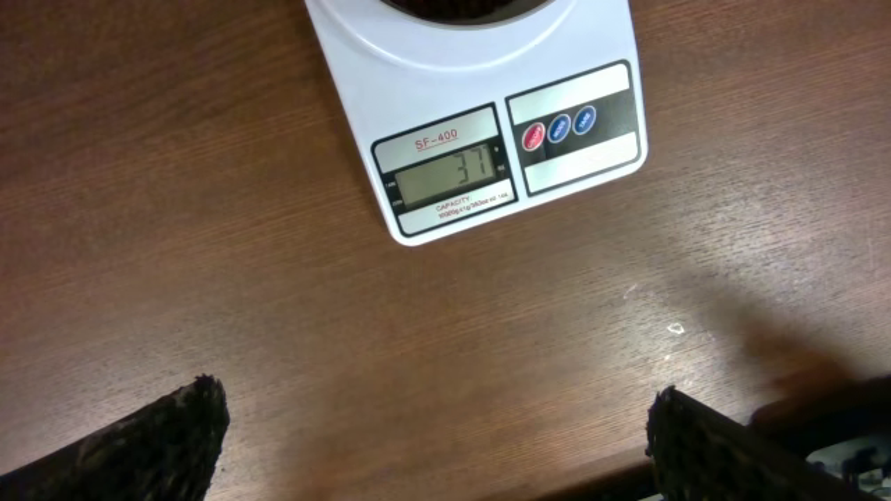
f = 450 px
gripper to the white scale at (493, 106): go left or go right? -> right
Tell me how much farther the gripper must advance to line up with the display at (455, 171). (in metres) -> 0.167 metres
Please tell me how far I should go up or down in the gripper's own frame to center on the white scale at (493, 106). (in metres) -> up 0.037 metres
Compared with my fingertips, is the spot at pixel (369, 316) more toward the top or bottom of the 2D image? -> top
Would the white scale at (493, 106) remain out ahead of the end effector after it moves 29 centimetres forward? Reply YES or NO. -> NO
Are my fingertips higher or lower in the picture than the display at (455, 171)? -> lower
